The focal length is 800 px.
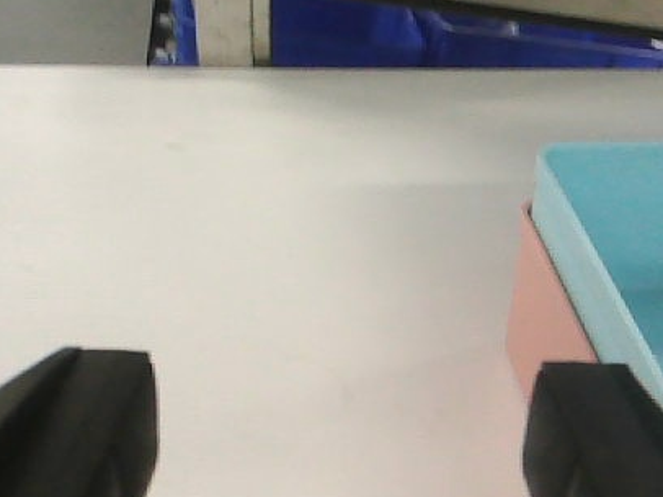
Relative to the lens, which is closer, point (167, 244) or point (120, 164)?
point (167, 244)

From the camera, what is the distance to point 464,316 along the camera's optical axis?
1.542 feet

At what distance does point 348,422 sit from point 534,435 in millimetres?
305

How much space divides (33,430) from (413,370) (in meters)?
0.354

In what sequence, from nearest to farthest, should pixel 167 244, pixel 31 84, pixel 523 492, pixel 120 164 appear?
pixel 523 492
pixel 167 244
pixel 120 164
pixel 31 84

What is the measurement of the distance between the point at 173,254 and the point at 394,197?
0.158 meters

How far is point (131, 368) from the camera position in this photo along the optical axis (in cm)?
10.9

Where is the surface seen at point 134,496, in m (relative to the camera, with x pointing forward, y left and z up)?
(0.107, 0.026, -0.033)

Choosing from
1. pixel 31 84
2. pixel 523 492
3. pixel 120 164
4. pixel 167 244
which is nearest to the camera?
pixel 523 492

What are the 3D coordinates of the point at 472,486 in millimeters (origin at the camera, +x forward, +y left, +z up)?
(385, -68, -114)

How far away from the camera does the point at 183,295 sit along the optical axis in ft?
1.524

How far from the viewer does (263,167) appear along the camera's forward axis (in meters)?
0.566

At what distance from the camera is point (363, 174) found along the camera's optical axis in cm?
57.0

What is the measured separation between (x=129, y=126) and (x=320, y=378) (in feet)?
0.882

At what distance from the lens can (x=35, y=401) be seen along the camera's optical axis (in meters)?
0.096

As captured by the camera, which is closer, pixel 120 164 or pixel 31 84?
pixel 120 164

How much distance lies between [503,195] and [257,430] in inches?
10.39

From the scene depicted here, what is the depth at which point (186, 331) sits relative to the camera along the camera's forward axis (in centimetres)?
44.4

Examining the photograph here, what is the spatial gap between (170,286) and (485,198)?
0.753 feet

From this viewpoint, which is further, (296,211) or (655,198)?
(296,211)

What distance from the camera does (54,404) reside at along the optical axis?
0.325 feet

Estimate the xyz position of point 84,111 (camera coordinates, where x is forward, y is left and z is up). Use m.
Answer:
(0.601, 0.185, 0.103)

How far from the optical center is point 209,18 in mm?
635
